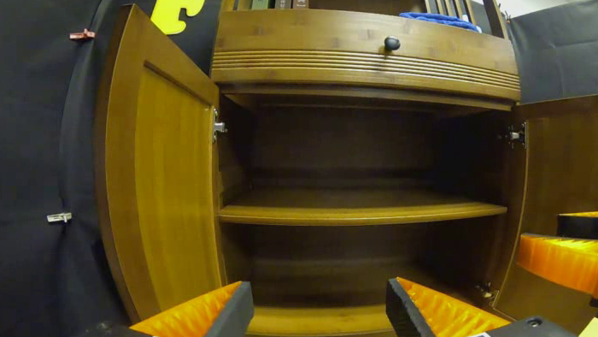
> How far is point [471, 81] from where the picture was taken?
Roughly 387 millimeters.
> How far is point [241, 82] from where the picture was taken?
Roughly 394 millimeters.
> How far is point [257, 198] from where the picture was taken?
Roughly 563 millimeters.
